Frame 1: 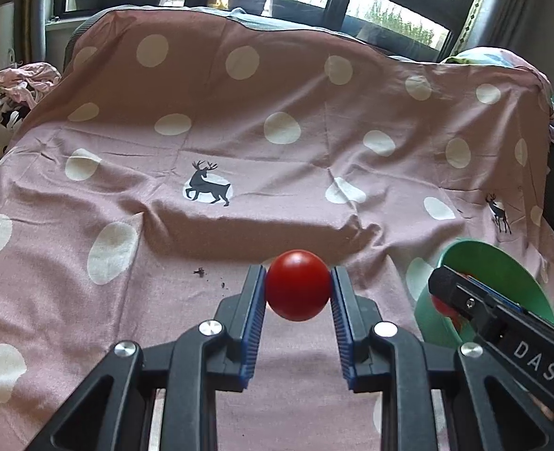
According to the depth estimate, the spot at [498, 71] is 48.0 cm from the camera.
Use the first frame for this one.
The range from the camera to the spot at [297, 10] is 97.0 cm.
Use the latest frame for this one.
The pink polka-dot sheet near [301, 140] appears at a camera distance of 47.8 cm.
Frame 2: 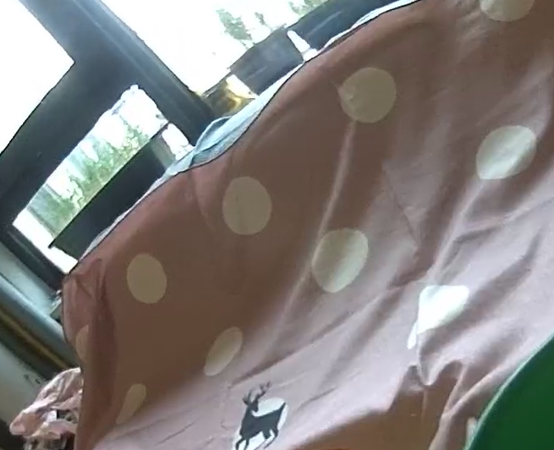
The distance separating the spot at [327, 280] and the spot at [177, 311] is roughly 25.4 cm.
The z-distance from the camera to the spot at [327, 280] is 52.7 cm.
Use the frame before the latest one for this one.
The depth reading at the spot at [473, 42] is 81.4 cm.
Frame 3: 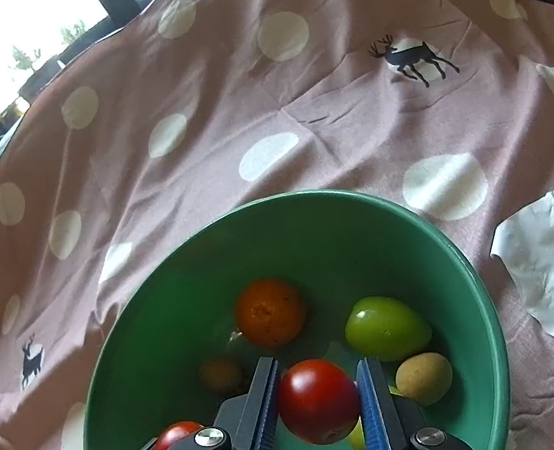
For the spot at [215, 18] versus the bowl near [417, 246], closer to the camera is the bowl near [417, 246].
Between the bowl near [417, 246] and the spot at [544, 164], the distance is 16.0 cm.
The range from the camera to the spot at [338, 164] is 30.6 cm.
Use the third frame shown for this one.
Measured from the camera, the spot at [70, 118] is 48.9 cm away.
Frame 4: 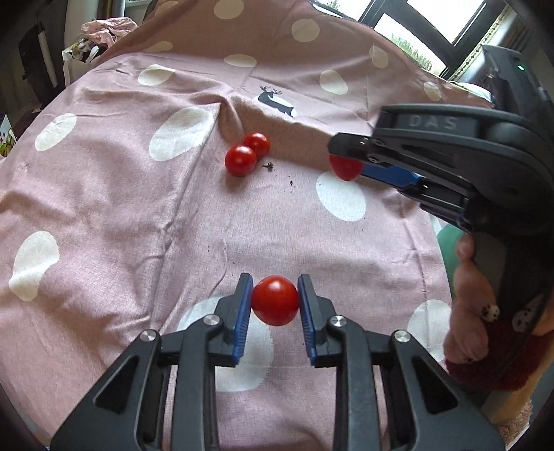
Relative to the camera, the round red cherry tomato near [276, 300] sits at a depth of 10.5 cm.
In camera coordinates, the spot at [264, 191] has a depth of 19.4 cm.
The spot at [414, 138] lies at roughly 6.5 cm from the camera.
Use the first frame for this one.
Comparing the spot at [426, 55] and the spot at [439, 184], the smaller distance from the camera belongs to the spot at [439, 184].
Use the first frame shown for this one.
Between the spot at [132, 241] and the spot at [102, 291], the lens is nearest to the spot at [102, 291].
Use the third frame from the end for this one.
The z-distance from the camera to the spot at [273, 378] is 49.0 cm.
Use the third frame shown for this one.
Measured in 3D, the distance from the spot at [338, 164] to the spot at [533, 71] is 21.6 cm.
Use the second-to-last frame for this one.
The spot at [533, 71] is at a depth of 26.7 cm.
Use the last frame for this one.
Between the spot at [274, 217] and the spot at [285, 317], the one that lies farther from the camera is the spot at [274, 217].
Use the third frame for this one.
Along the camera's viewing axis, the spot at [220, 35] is 46.1 cm out.
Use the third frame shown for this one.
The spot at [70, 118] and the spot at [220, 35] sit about 25.6 cm from each other.
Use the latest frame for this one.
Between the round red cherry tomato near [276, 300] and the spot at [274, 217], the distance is 9.1 cm.
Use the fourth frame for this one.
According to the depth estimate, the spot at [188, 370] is 5.0 cm from the camera.
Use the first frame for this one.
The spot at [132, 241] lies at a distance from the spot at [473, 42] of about 136.2 cm.
